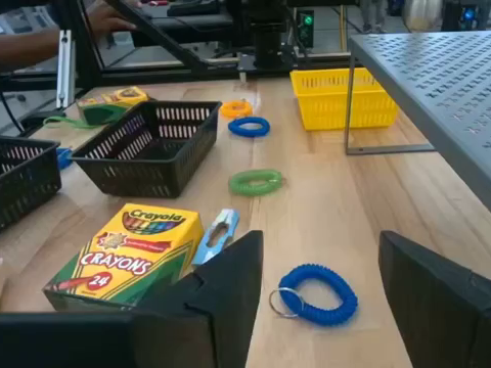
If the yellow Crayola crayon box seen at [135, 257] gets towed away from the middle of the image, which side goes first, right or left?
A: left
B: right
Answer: A
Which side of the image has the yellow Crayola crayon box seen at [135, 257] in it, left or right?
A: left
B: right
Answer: A
